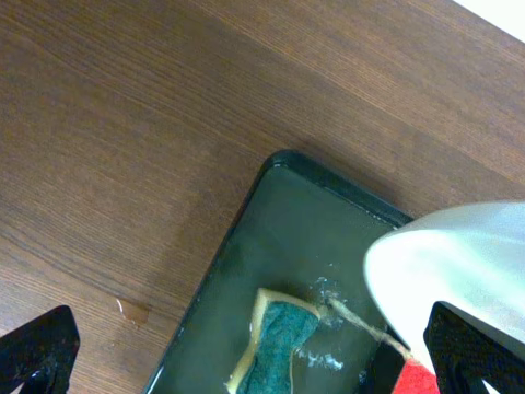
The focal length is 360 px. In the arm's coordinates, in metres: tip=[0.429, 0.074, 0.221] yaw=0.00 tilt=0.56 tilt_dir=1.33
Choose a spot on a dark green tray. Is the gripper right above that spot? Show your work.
Dark green tray: at (311, 220)
Where the gripper would land: (216, 257)
Gap right in the picture ≈ 0.088 m
Gap up in the picture ≈ 0.033 m
Picture right, in the arm's axes = (cos(yaw), sin(yaw)) = (cos(0.00), sin(0.00)) = (1.000, 0.000)
Picture up, in the arm's axes = (-sin(yaw), cos(yaw)) = (0.000, 1.000)
Move = gap right × picture right + gap up × picture up = 0.088 × (1.000, 0.000) + 0.033 × (0.000, 1.000) = (0.088, 0.033) m
Target = tip + move = (0.429, 0.074) + (0.088, 0.033) = (0.517, 0.107) m
Distance to move = √(0.088² + 0.033²) = 0.094 m
Lined up (within 0.02 m)? 0.094 ≥ 0.02, so no
